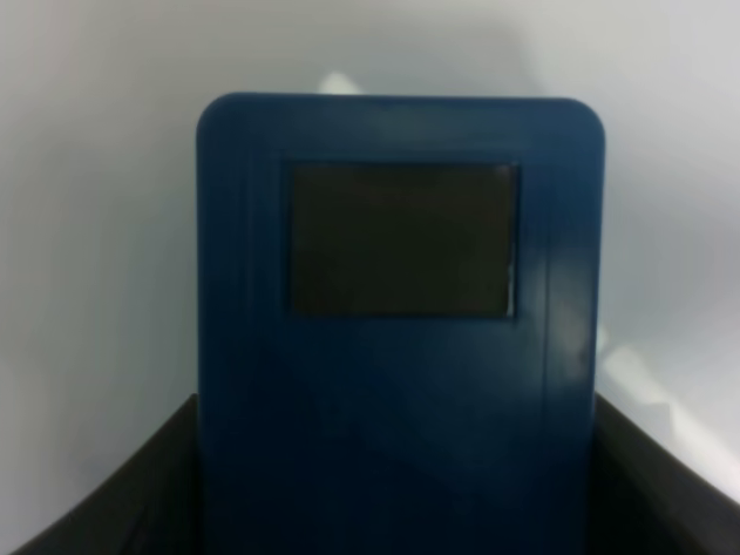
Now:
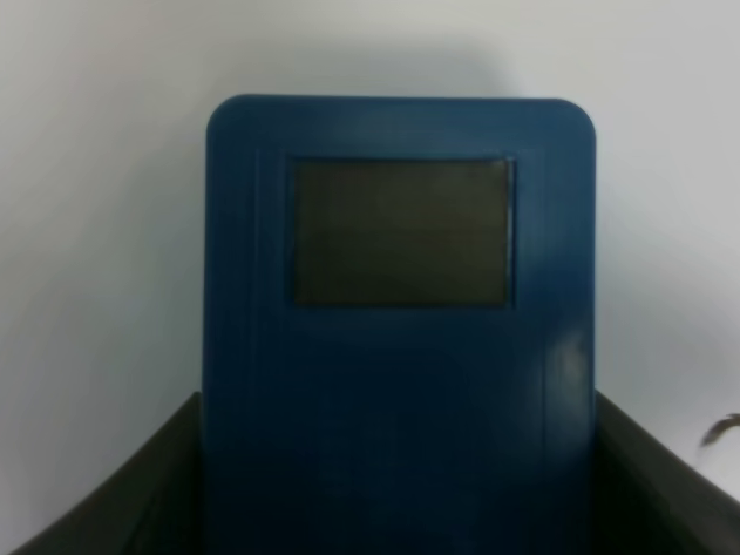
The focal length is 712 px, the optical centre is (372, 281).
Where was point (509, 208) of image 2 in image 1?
moved
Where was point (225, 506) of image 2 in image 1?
moved
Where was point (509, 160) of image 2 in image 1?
moved
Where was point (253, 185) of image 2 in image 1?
moved
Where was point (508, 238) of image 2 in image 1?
moved
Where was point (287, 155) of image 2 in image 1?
moved
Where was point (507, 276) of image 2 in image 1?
moved
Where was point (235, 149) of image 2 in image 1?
moved
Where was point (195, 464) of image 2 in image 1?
on the gripper
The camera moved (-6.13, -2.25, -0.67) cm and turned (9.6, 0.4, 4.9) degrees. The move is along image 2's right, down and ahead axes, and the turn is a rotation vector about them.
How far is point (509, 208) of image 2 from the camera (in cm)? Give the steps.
Same point in image 1: it moved, so can't triangulate
Depth: about 9.9 cm
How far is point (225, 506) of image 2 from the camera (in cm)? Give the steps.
Same point in image 1: it moved, so can't triangulate
Depth: about 9.9 cm
